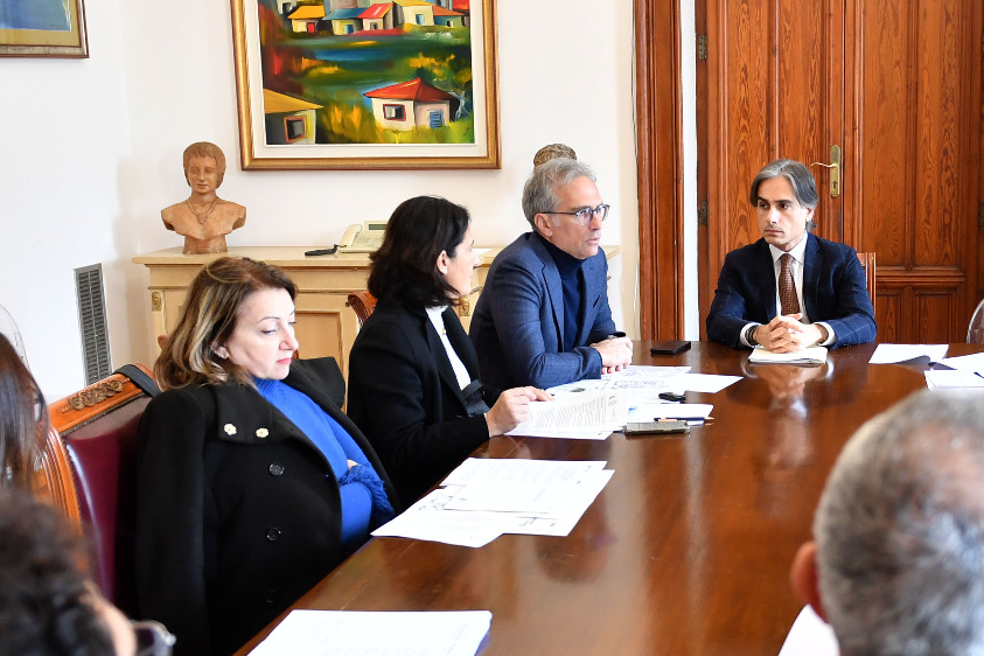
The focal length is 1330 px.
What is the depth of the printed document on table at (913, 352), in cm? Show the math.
Edge pixels: (873, 353), (947, 353)
Actual size ≈ 21.9 cm
Size in the image = 947 - 873 = 74 px
Distance = focal length · actual size / size in the image = 1330 · 21.9 / 74 = 393.6 cm
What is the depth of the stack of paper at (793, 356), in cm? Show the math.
Edge pixels: (747, 356), (828, 355)
Actual size ≈ 23.4 cm
Size in the image = √((828 - 747)² + (356 - 355)²) = 81 px
Distance = focal length · actual size / size in the image = 1330 · 23.4 / 81 = 384.2 cm
